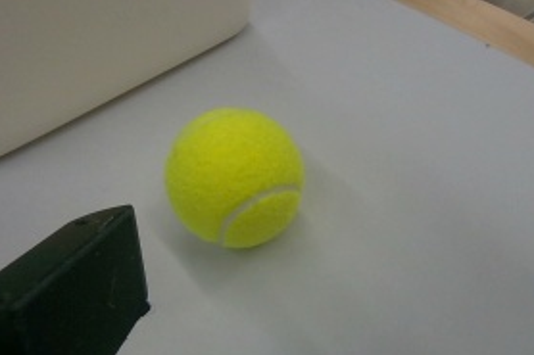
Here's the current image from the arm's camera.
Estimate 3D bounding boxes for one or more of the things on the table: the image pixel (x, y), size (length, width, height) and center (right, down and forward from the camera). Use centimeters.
1. yellow tennis ball: [235, 177], [5.9, 4.5, 6.5], [-1.3, 1.0, 20.2] cm

